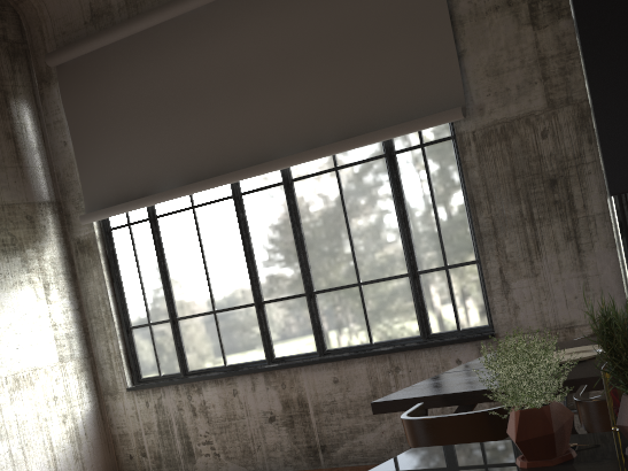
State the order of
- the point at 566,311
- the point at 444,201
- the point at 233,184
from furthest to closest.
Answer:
the point at 233,184 > the point at 444,201 > the point at 566,311

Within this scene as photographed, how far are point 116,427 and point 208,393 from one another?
1384 mm

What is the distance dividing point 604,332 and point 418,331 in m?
6.76

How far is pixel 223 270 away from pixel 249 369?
988mm

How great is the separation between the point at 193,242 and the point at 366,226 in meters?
2.02

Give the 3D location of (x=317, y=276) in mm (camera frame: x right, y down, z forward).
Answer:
(34, 371, 9234)

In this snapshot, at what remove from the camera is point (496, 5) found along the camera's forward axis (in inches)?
312

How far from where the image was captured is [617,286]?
752cm

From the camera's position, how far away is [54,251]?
1073cm

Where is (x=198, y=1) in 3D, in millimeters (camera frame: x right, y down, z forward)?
(-1037, -2102, 9440)

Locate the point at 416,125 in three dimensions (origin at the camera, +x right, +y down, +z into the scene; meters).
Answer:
(0.83, -0.88, 8.23)

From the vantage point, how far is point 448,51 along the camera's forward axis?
8144 millimetres

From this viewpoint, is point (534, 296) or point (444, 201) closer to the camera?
point (534, 296)

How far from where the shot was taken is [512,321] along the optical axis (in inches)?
316

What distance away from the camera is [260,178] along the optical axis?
952 cm

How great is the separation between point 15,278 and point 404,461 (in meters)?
8.54

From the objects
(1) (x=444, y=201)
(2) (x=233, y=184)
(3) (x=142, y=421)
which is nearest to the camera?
(1) (x=444, y=201)

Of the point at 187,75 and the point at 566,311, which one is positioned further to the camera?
the point at 187,75

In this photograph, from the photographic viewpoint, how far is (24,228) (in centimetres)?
1049

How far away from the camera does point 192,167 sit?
9.80m

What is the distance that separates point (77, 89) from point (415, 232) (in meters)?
4.04

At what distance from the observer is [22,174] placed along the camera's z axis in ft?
34.8

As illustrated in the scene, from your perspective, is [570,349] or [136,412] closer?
[570,349]
